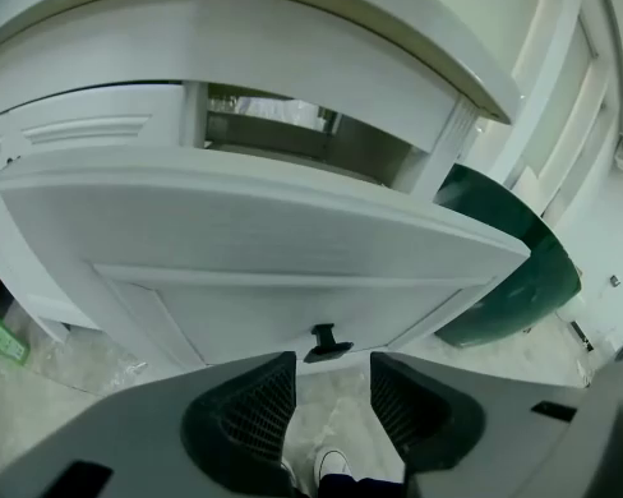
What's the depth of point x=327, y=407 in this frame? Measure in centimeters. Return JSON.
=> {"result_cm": 47.3}
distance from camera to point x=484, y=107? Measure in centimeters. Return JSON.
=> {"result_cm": 15.1}
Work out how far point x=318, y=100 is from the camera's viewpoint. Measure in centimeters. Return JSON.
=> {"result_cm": 16.2}
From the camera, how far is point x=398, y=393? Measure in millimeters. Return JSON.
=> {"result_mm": 64}
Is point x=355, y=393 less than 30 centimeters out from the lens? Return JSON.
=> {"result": false}
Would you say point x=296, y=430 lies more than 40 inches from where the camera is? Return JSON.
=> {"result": false}
